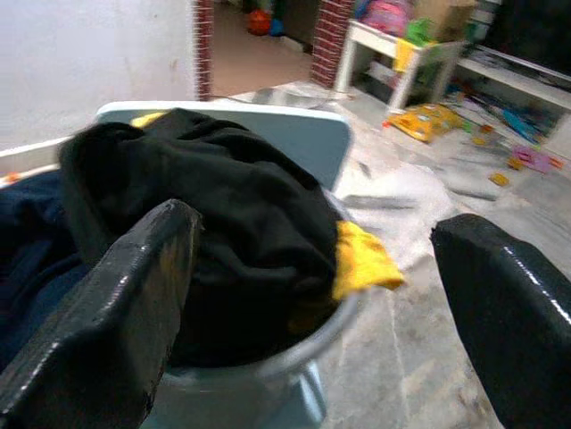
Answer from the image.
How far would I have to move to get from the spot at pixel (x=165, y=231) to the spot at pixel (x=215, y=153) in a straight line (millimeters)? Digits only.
212
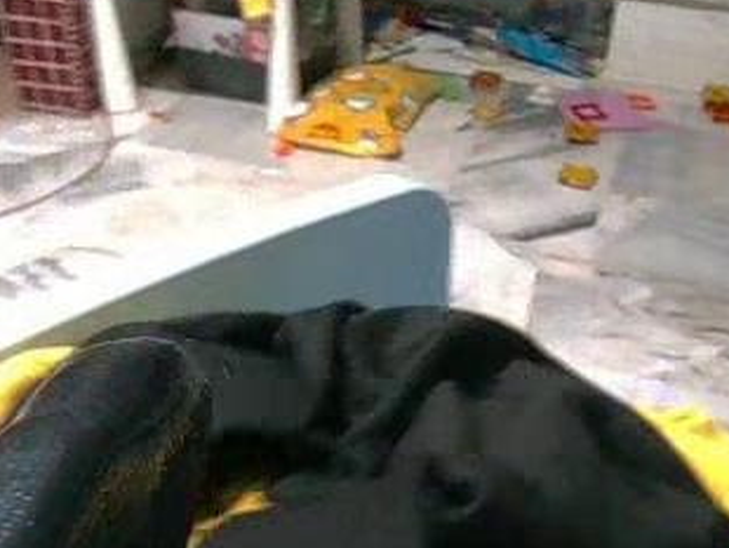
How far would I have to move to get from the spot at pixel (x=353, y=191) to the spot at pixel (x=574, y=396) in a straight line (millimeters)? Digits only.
270
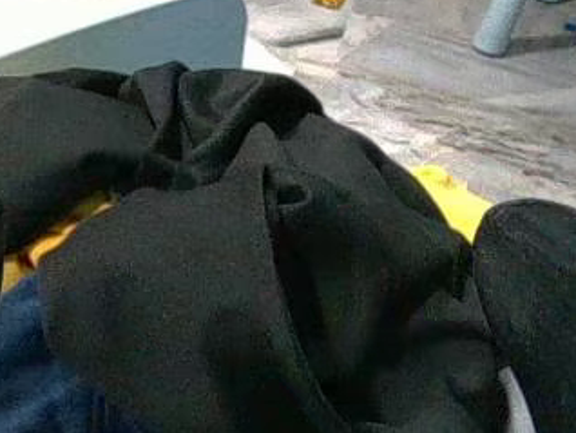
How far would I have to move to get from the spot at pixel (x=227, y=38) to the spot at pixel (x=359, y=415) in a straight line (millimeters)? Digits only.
382
